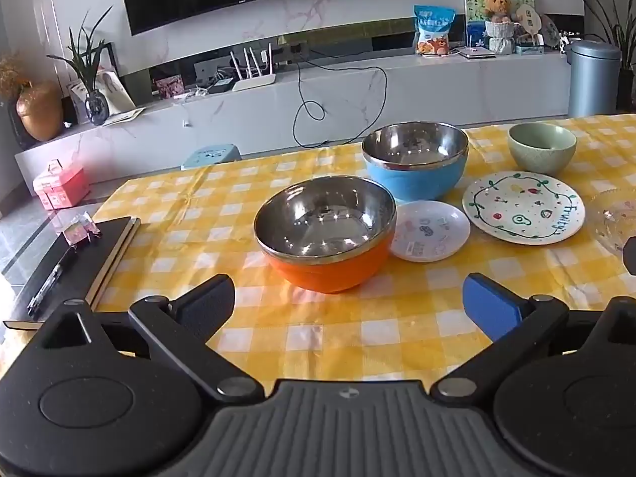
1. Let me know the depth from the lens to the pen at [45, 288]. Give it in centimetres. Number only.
32.8
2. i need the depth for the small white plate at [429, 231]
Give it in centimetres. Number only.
38.6
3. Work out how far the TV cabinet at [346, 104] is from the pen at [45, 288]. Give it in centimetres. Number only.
137.3
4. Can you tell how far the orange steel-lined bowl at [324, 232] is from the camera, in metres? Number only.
0.349
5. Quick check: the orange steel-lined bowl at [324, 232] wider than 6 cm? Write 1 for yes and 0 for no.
1
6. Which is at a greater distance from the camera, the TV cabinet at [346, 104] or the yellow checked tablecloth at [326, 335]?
TV cabinet
